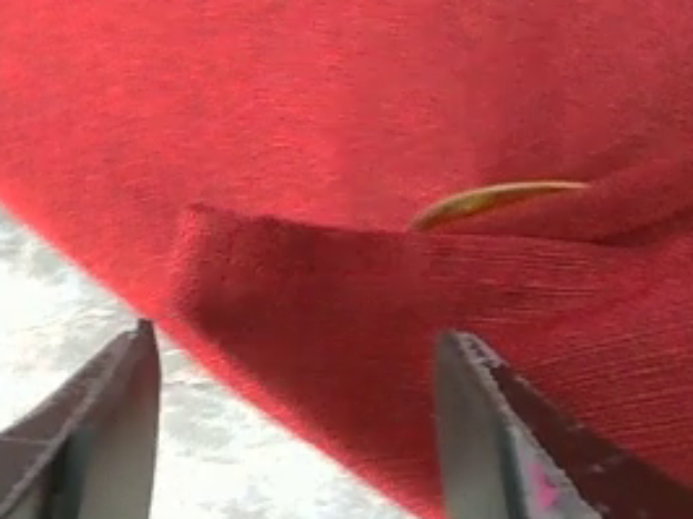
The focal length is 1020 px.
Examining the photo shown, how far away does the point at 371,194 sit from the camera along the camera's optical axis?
204mm

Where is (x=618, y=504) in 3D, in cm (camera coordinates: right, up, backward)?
(2.3, -2.1, -8.8)

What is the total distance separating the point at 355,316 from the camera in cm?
15.8

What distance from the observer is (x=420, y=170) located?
7.76 inches

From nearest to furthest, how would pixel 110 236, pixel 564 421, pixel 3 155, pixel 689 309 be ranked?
pixel 564 421, pixel 689 309, pixel 110 236, pixel 3 155

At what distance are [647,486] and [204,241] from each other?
78mm

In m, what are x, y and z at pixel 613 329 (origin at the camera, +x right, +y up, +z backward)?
(0.038, -0.010, -0.146)

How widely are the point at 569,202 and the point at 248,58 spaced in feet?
0.295

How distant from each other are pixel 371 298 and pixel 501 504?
0.057m

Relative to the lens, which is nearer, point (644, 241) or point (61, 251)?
point (644, 241)

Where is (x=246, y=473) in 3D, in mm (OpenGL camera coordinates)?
(-22, -48, -229)

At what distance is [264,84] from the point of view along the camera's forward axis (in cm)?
21.9

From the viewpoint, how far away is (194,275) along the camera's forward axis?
15.2cm

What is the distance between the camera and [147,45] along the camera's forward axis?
0.238 m

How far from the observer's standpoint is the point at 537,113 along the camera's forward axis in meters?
0.181

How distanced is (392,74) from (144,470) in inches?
3.86

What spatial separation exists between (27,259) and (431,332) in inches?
5.87

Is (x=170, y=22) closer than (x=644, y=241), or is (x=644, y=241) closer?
(x=644, y=241)

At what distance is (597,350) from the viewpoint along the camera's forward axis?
14.6cm

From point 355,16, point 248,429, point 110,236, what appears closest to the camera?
point 355,16

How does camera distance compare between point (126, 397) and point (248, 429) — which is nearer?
point (126, 397)

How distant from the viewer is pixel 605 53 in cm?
17.4

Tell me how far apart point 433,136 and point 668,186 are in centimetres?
5.3
